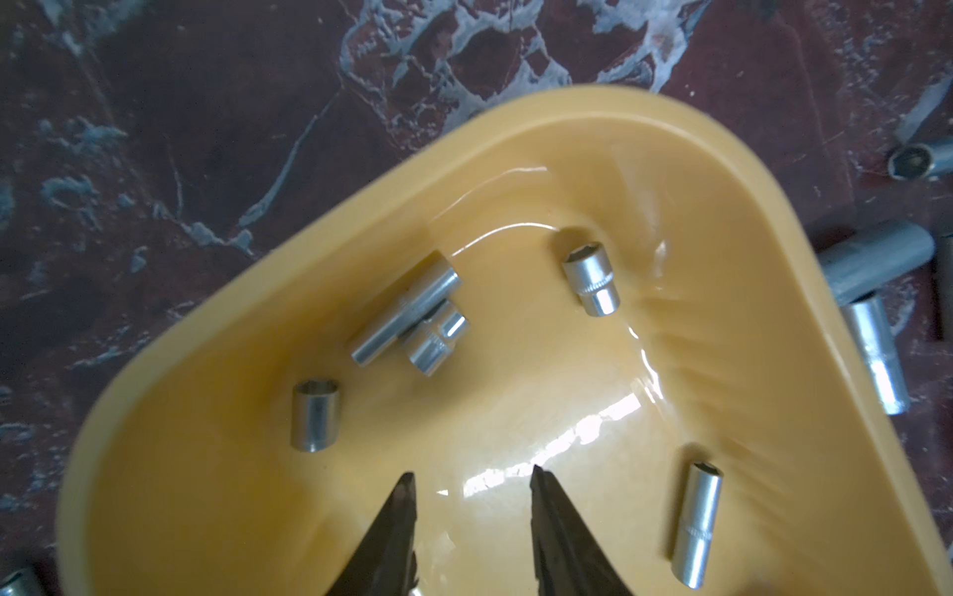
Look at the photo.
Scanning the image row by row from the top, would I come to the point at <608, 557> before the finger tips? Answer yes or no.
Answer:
no
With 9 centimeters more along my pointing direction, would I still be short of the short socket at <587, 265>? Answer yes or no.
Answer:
no
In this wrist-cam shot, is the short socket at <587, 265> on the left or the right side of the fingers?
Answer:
right
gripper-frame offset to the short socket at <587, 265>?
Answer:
3.9 centimeters to the right, then 4.4 centimeters up, then 4.7 centimeters forward
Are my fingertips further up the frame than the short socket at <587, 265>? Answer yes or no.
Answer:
no
